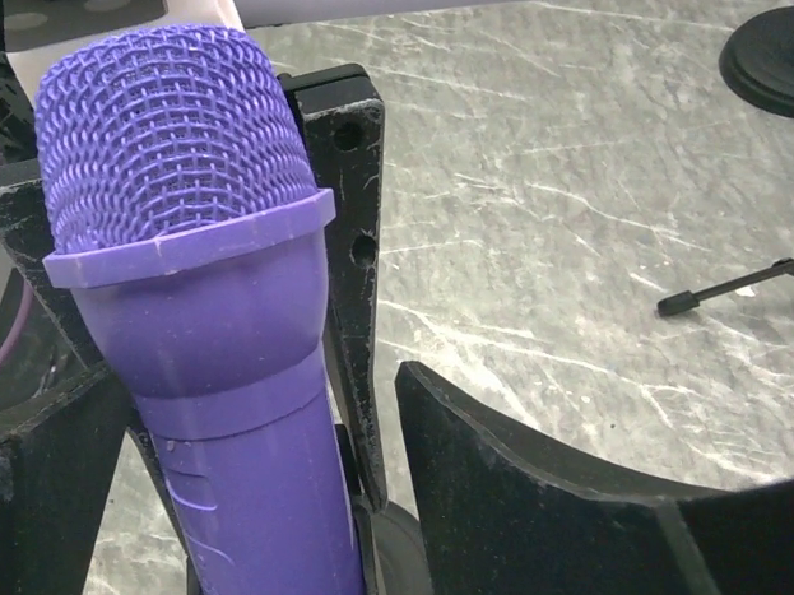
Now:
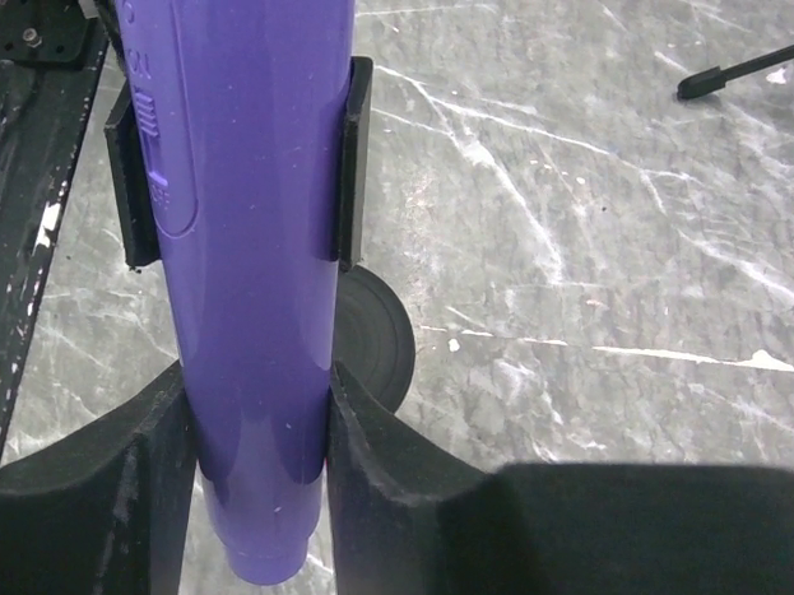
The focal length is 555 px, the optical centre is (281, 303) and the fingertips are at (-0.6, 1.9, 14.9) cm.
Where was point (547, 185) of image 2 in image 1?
[554, 405]
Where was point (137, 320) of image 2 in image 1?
[179, 564]
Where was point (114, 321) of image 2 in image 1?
[157, 567]
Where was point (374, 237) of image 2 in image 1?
[398, 467]
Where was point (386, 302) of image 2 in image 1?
[416, 538]
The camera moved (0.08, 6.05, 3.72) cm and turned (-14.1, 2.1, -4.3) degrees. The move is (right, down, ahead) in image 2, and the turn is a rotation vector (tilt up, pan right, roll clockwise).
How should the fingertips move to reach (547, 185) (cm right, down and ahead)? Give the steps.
Match in image 1: (554, 405)
Lens distortion: small
Without the rotation = (554, 405) rotated by (14.1, -2.1, 4.3) degrees = (521, 286)
Parallax in y = 286 − 185 = 101 px
Pixels from centre = 286 − 303 = -17 px
Depth = (focal length × move down − pixels from centre × move ahead) / parallax = (555 × 6.05 − (-17) × 3.72) / 101 = (3357.75 − (-63.24)) / 101 = 3420.99 / 101 = 33.9 cm
Right of the camera ≈ 16.4 cm
Down from the camera ≈ -7.3 cm
From the fingertips = (right, down, depth) − fingertips = (16.4, -7.3, 33.9) − (-0.6, 1.9, 14.9) = (17.0, -9.2, 19.0) cm
Between the fingers? no
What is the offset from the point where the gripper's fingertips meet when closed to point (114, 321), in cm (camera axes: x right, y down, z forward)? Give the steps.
Match in image 1: (157, 567)
Lens distortion: small
Without the rotation = (157, 567) rotated by (14.1, -2.1, 4.3) degrees = (133, 406)
Parallax in y = 406 − 321 = 85 px
Pixels from centre = 406 − 303 = 103 px
Depth = (focal length × move down − pixels from centre × move ahead) / parallax = (555 × 6.05 − 103 × 3.72) / 85 = (3357.75 − 383.16) / 85 = 2974.59 / 85 = 35.0 cm
Right of the camera = (x − centre x) × depth / focal length = (114 − 281) × 35.0 / 555 = -10.5 cm
Down from the camera = (y − centre y) × depth / focal length = (321 − 303) × 35.0 / 555 = 1.1 cm
From the fingertips = (right, down, depth) − fingertips = (-10.5, 1.1, 35.0) − (-0.6, 1.9, 14.9) = (-9.9, -0.8, 20.1) cm
Between the fingers? no
